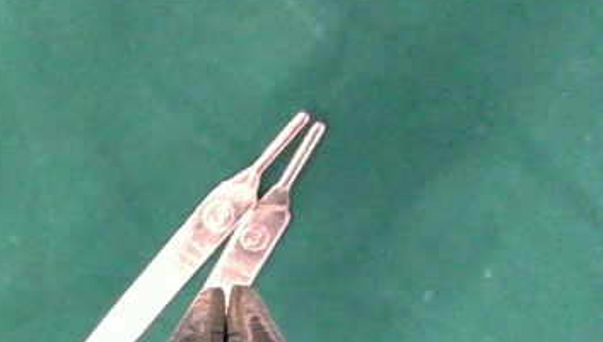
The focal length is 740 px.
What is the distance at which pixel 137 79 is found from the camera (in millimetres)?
157

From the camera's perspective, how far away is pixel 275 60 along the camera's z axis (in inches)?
6.21

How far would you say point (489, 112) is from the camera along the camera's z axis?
0.535 feet

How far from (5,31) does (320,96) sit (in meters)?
0.068

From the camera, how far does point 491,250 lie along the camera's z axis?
0.171m

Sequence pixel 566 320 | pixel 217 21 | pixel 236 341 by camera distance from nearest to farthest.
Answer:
pixel 236 341 < pixel 217 21 < pixel 566 320

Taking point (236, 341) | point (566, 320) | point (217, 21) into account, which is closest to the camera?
point (236, 341)

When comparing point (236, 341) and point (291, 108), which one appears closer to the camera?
point (236, 341)

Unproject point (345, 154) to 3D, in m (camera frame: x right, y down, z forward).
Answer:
(0.009, -0.003, 0.163)

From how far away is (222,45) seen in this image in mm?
156

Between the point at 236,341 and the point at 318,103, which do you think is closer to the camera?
the point at 236,341

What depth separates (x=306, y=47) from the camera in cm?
15.7

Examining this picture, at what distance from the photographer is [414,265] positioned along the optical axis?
170mm

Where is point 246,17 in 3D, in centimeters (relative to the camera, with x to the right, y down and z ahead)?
(-1.2, -3.2, 15.5)

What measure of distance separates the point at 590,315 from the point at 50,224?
4.98 inches

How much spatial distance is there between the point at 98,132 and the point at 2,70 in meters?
0.024

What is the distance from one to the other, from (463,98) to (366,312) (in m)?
0.053

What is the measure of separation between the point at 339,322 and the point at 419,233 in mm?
28

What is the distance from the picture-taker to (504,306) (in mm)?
174

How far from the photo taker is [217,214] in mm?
164

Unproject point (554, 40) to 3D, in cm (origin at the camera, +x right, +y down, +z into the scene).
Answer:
(5.3, -2.7, 16.0)

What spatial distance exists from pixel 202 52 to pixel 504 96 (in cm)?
6.5
